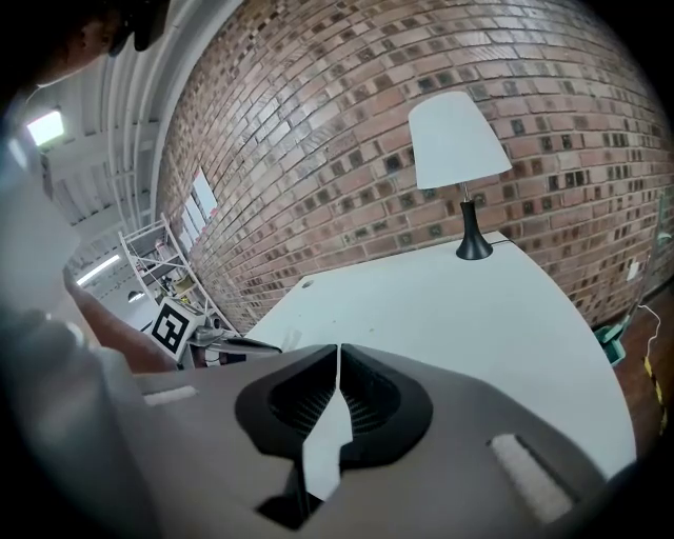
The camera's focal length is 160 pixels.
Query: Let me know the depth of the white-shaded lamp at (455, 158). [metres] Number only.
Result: 0.212
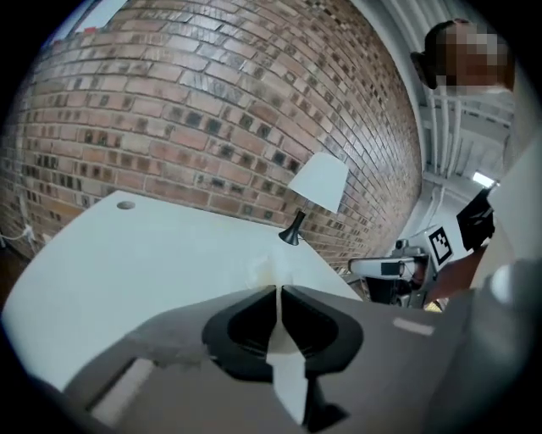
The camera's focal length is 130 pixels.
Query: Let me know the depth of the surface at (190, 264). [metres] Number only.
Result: 0.225
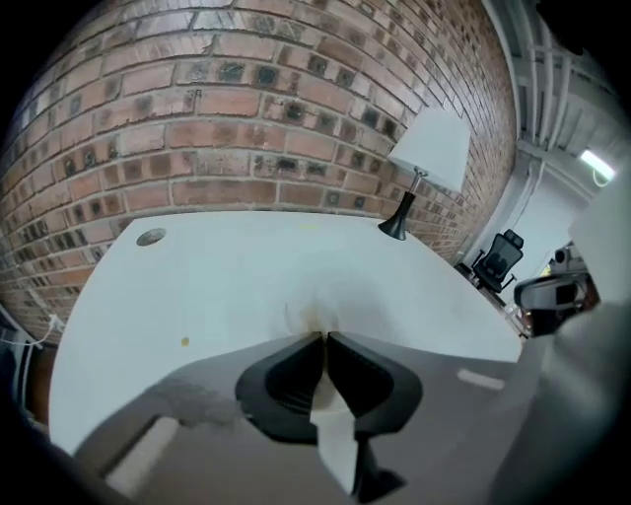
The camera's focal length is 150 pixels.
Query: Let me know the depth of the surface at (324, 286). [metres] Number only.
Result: 0.201
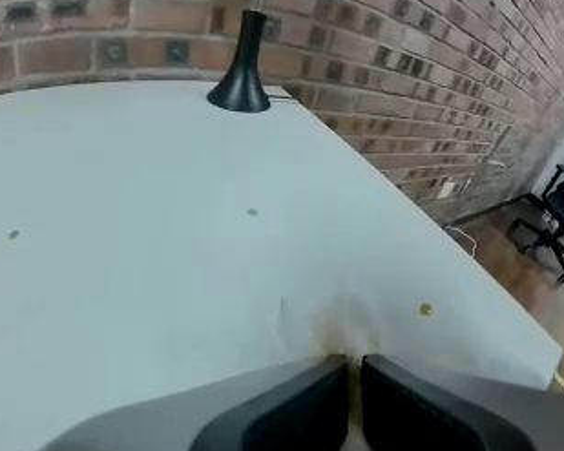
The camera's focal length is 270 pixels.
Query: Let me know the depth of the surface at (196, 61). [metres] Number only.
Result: 0.439
